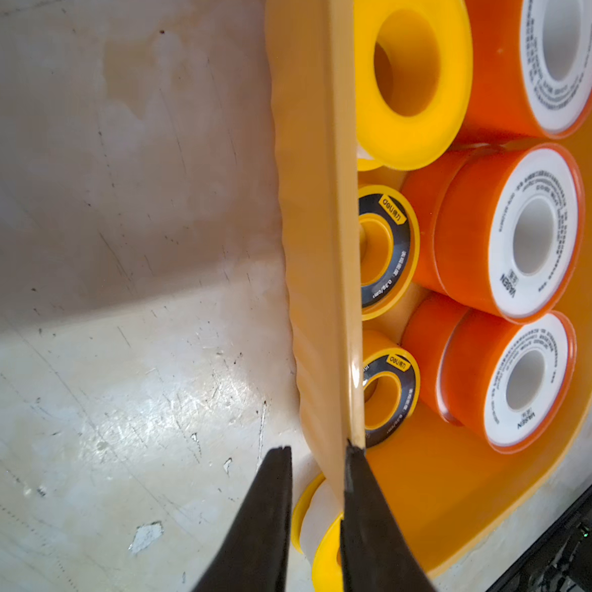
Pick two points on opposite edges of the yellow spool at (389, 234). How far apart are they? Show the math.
Real size ≈ 4.8 cm
Edges: (388, 187), (391, 307)
Size in the image = √((391 - 388)² + (307 - 187)²) = 120 px
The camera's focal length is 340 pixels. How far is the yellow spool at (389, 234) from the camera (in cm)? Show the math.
Depth = focal length · real size / size in the image = 340 · 4.8 / 120 = 13.6 cm
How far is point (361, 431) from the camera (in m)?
0.095
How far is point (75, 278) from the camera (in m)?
0.108
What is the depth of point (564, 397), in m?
0.185
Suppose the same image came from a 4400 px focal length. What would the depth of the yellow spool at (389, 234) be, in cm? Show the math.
Depth = focal length · real size / size in the image = 4400 · 4.8 / 120 = 176.0 cm
